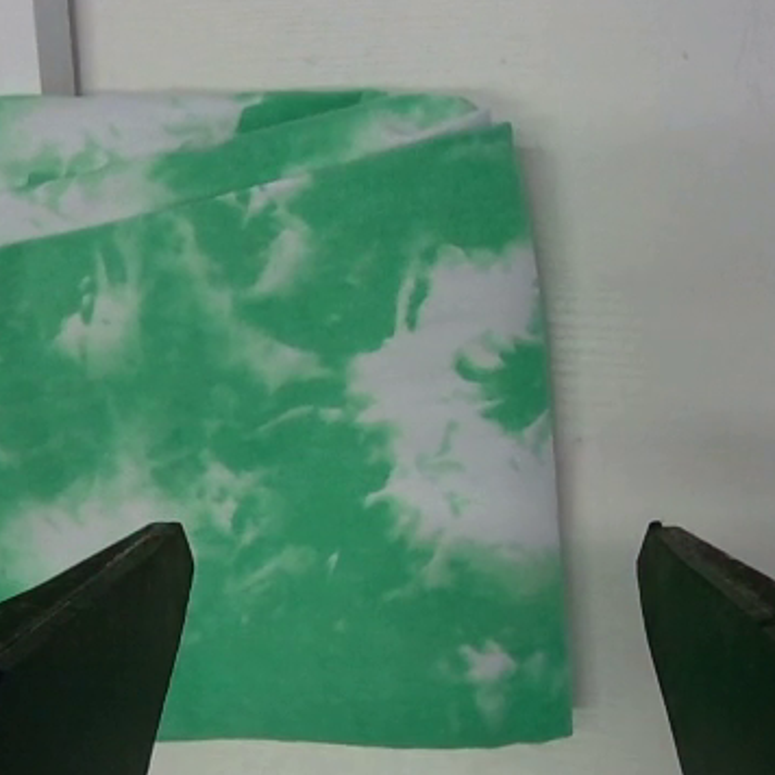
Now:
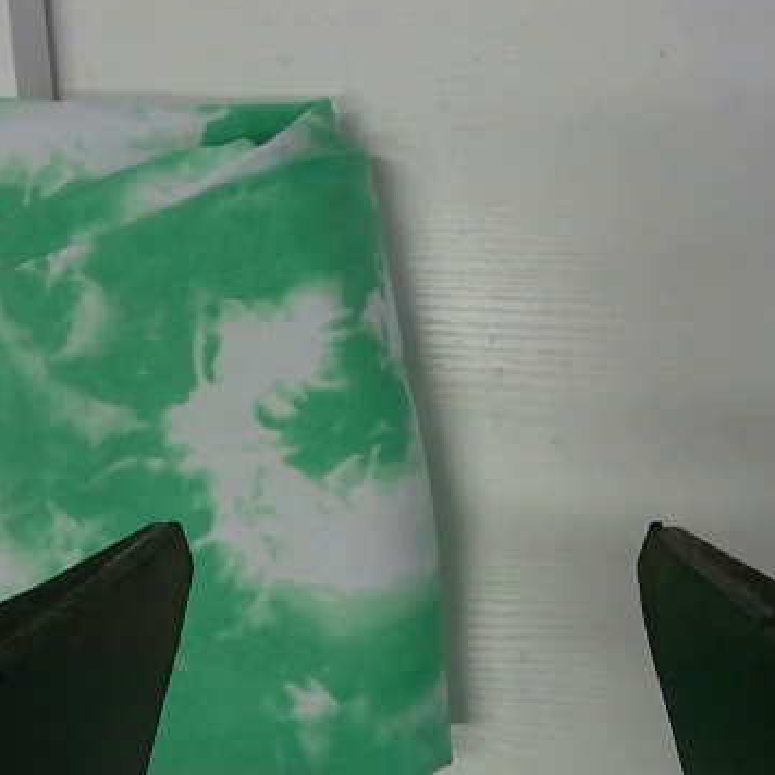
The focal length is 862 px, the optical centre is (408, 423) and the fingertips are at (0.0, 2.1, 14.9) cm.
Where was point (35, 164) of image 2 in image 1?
[69, 151]
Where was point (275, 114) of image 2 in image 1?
[311, 101]
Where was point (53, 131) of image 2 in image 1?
[87, 119]
